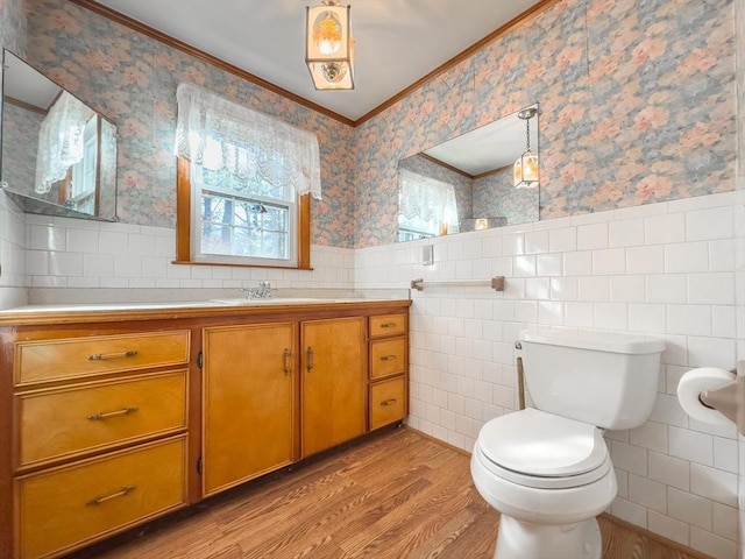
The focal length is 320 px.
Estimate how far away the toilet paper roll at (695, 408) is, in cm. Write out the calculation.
Edge pixels: (707, 367), (707, 424)
True span ≈ 12.5 cm
Span in the image = 424 - 367 = 57 px
Depth = focal length × true span / span in the image = 320 × 12.5 / 57 = 70.2 cm
